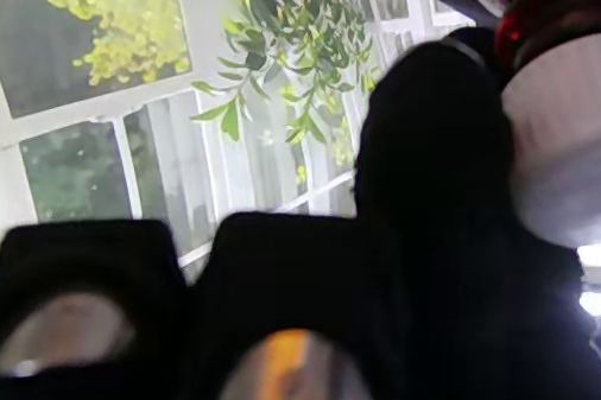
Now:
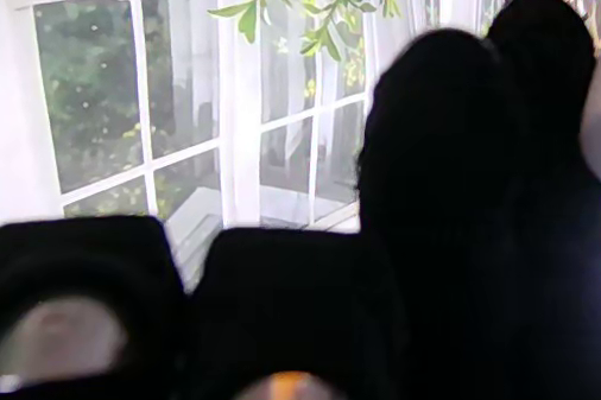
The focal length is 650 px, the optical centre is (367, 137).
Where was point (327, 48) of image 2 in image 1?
[311, 132]
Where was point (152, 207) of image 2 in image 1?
hidden
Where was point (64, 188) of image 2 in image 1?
hidden
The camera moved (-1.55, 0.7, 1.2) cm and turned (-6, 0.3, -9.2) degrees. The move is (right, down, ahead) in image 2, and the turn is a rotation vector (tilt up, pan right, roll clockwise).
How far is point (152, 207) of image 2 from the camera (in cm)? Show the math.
Same point in image 1: hidden, so can't triangulate
Estimated depth: about 64.1 cm
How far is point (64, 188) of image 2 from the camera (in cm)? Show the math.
Same point in image 1: hidden, so can't triangulate
Estimated depth: about 55.2 cm
